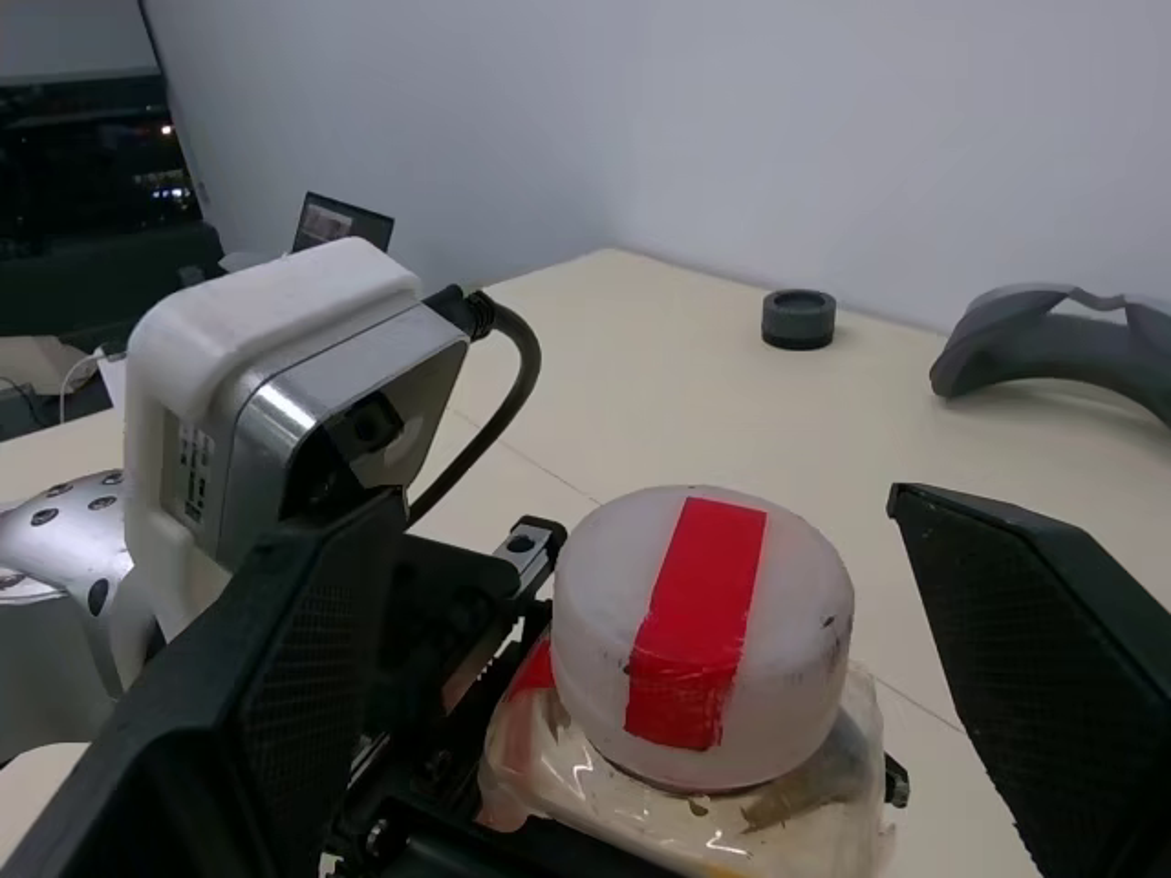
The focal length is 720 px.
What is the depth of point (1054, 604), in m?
0.07
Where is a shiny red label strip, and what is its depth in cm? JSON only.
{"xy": [688, 641], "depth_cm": 7.8}
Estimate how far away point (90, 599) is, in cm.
15.7
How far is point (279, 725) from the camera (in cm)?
6.4
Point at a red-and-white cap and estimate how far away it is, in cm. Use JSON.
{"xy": [705, 602], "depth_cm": 8.2}
